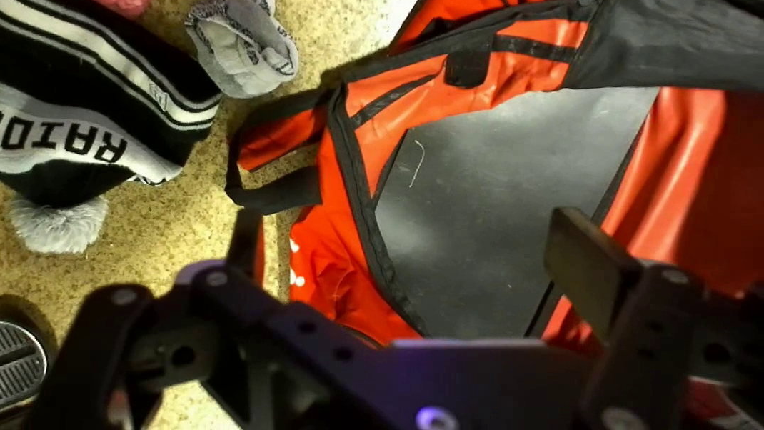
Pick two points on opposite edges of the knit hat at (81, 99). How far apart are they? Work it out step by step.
Actual size ≈ 20.4 cm
Edges: (14, 224), (126, 19)
Apparent size = √((126 - 14)² + (224 - 19)²) = 234 px
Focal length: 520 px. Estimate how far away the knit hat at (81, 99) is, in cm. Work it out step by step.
Depth = focal length × actual size / apparent size = 520 × 20.4 / 234 = 45.3 cm
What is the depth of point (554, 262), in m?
0.158
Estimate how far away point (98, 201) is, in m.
0.484
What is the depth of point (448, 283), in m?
0.550
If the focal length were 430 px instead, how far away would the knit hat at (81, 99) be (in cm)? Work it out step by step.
Depth = focal length × actual size / apparent size = 430 × 20.4 / 234 = 37.5 cm
